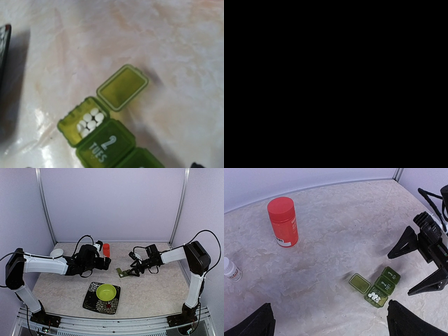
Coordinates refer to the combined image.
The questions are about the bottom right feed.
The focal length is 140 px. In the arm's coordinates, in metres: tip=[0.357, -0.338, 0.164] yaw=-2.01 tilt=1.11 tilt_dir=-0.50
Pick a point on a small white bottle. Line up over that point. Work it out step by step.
Small white bottle: pixel (229, 269)
Where the gripper would land: (321, 323)
Error right in the picture ≈ -0.179 m
Error up in the picture ≈ 0.074 m
Picture right, in the arm's axes = (cos(yaw), sin(yaw)) = (cos(-2.01), sin(-2.01)) = (-0.425, -0.905)
Picture up, in the arm's axes = (-sin(yaw), cos(yaw)) = (0.905, -0.425)
Move = error right × picture right + error up × picture up = -0.179 × (-0.425, -0.905) + 0.074 × (0.905, -0.425) = (0.143, 0.131) m
Target = tip + move = (0.357, -0.338) + (0.143, 0.131) = (0.500, -0.207) m
Length of the move = √(0.143² + 0.131²) = 0.194 m
Lined up before moving (within 0.02 m)? 0.194 ≥ 0.02, so no
